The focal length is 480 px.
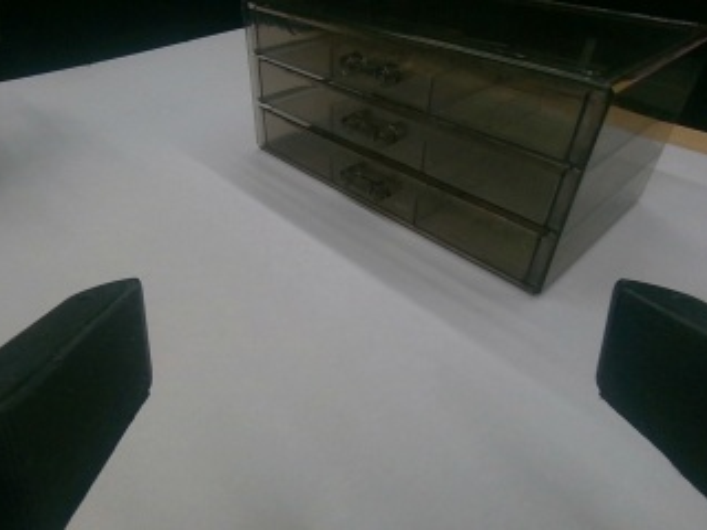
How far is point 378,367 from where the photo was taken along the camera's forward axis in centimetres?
20.6

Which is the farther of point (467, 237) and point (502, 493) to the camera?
point (467, 237)

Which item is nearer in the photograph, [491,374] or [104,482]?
[104,482]

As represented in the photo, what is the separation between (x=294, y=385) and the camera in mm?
198

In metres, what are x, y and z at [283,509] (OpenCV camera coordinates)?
(-0.023, 0.081, 0.158)

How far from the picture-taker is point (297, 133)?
32.5 centimetres

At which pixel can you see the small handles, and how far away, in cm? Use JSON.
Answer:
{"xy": [367, 124], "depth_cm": 27.3}

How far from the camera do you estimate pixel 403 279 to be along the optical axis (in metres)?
0.252

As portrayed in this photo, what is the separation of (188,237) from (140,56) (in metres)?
0.401

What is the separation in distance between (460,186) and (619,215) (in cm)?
11.2

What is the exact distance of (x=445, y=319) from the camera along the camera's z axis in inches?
9.04

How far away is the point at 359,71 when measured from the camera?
260 mm

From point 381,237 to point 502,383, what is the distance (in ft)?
0.364

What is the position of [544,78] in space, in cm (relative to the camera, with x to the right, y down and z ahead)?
(7.6, -7.5, 19.6)

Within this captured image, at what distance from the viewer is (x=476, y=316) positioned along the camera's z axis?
0.759 feet

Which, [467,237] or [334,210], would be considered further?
[334,210]

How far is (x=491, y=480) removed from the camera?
0.169 meters

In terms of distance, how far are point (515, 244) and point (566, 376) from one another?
2.61 inches
